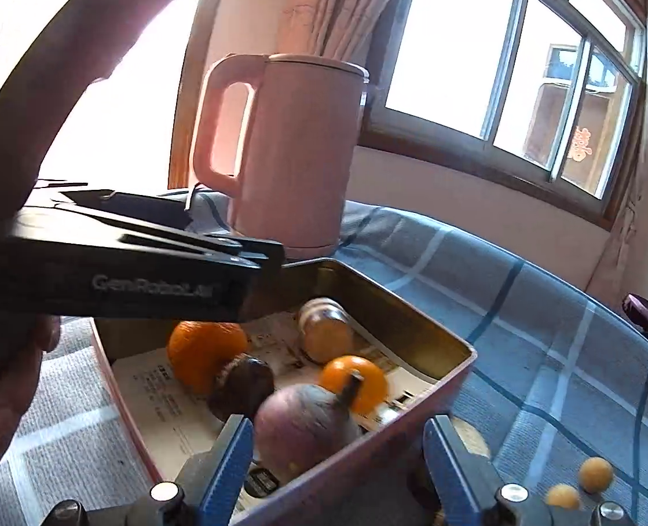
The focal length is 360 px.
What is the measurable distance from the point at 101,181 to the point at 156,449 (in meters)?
1.109

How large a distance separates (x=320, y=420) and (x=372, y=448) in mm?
28

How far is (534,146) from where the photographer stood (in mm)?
1475

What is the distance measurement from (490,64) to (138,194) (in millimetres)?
1542

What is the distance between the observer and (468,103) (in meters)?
1.284

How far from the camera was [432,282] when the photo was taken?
0.402 meters

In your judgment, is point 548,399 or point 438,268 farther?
point 438,268

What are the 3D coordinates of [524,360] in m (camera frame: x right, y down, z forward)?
(0.197, 0.088, 0.297)

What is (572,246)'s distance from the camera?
1.685m

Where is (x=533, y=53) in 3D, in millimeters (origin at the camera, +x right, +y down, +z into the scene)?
(933, -1037, 1234)

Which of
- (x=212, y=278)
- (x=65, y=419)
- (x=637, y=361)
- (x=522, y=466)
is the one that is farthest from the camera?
(x=637, y=361)

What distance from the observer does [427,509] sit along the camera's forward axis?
14.6 centimetres

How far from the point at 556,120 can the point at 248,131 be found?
5.766 ft

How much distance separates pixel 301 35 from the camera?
0.860 m

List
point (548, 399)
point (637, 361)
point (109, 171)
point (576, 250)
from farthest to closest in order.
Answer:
point (576, 250) > point (109, 171) > point (637, 361) > point (548, 399)

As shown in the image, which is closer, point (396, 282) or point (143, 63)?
point (396, 282)

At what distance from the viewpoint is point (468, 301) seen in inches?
14.75

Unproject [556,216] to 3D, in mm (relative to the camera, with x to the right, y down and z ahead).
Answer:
(1180, -296, 1546)

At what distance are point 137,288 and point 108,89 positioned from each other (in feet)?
3.740

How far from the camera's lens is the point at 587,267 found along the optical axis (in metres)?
1.817

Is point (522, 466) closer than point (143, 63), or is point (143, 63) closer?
point (522, 466)

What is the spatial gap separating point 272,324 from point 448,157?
3.898 feet

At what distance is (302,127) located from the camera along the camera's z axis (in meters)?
0.359
